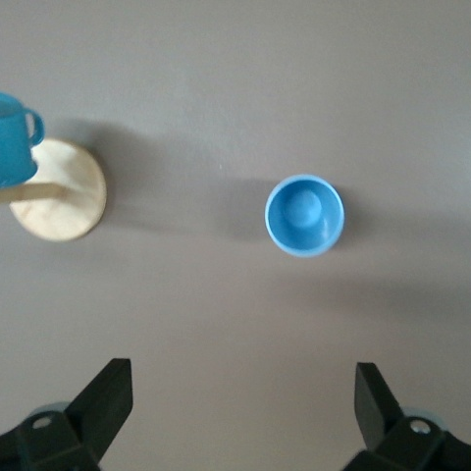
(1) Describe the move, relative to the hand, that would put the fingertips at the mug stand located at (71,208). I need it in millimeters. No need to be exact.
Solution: 241 mm left, 74 mm up and 326 mm forward
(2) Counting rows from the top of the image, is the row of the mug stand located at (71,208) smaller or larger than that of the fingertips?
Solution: smaller
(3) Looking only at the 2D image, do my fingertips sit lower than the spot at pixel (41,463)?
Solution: no
